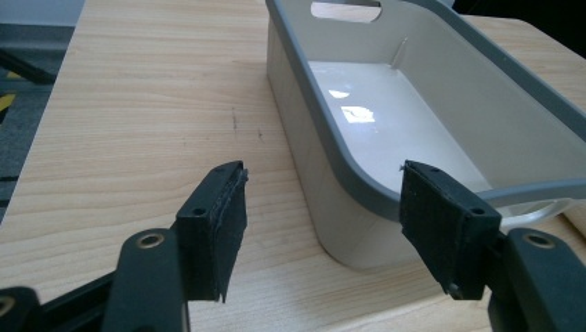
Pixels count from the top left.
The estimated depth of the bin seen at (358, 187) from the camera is 5.3 in.
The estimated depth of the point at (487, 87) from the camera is 10.6 in.
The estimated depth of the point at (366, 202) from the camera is 5.3 in.
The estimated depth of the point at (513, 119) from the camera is 9.8 in.
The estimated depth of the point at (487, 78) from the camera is 10.6 in.
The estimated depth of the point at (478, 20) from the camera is 22.9 in.
